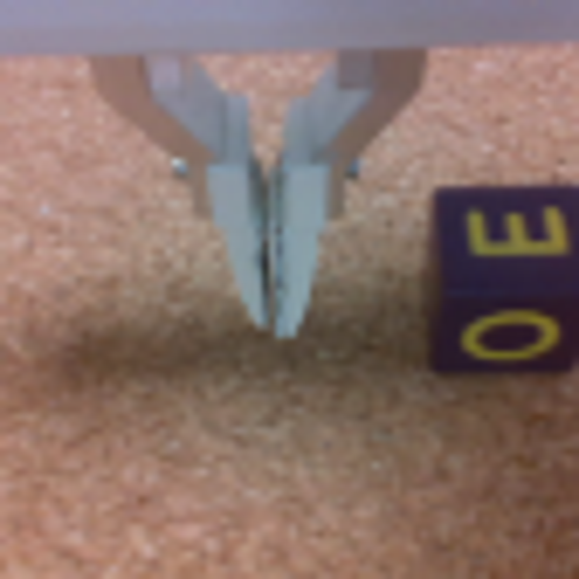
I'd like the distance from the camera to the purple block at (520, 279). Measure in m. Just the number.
0.16

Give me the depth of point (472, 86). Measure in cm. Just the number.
26

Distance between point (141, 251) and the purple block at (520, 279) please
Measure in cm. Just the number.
11

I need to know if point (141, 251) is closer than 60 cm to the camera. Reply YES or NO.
YES

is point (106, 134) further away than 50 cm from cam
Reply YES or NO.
NO

